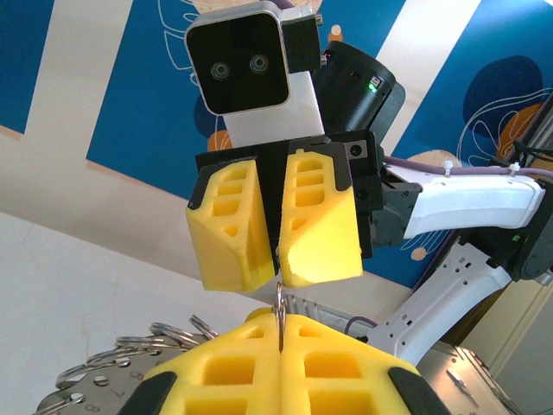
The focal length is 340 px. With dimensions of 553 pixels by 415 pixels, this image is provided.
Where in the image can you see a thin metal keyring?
[281,309]

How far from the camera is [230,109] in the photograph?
17.1cm

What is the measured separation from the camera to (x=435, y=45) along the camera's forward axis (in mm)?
619

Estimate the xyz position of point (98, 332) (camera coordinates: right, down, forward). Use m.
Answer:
(-0.252, 0.176, 0.474)

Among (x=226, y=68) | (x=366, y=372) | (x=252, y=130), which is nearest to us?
(x=366, y=372)

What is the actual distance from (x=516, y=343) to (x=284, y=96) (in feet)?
7.046

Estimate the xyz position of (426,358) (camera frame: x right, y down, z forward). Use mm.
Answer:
(357, 362, 807)

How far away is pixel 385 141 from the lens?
67.7 centimetres

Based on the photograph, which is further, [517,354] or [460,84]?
[517,354]

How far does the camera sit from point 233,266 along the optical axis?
0.350 ft

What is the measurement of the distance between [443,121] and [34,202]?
0.823 metres

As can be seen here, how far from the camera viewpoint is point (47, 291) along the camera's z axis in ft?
1.623

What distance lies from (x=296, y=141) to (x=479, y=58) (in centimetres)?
64.5

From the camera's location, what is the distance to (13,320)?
434mm

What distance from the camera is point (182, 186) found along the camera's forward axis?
676 mm

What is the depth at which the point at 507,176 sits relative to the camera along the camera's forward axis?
36.6 centimetres

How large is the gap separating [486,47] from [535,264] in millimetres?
447

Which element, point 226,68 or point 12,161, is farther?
point 12,161
